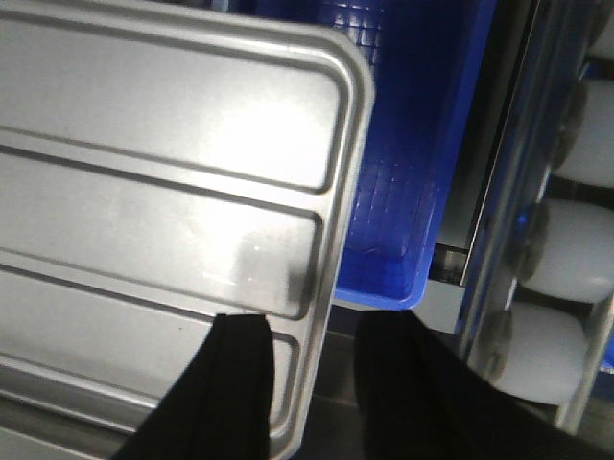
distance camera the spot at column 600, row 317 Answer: 16.5cm
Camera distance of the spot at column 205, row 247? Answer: 14.2cm
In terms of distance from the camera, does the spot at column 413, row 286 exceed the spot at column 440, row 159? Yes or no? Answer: yes
